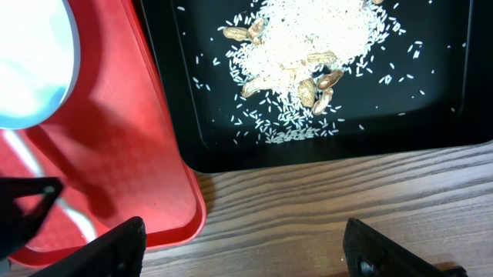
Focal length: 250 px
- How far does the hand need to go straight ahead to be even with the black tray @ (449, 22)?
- About 16 cm.
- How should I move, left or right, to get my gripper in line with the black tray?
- Right.
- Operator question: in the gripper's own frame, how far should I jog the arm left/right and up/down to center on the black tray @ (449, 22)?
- 17 cm right, 7 cm up.
